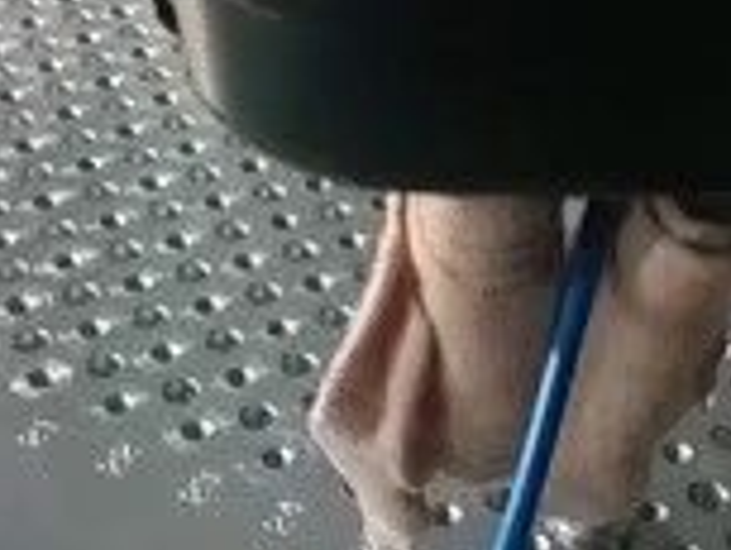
The camera is separated from the spot at pixel <117, 346> by 35.1 centimetres.
Of the spot at pixel <50, 542> and the spot at pixel <203, 145>, the one with the larger depth is the spot at pixel <203, 145>.
Relative to the camera, the spot at pixel <179, 275> sits at a depth of 37.6 centimetres.
The spot at pixel <2, 150> is at a depth of 41.8 centimetres.
The scene depth at the spot at pixel <293, 466> is 32.0 centimetres.
Seen from the camera, the spot at pixel <50, 389> lies at a depth of 33.9 centimetres.
The segment joining the spot at pixel <2, 150> and the spot at pixel <117, 346> has a length of 9.5 centimetres.
The spot at pixel <50, 542> and the spot at pixel <293, 466> are 5.4 centimetres apart.
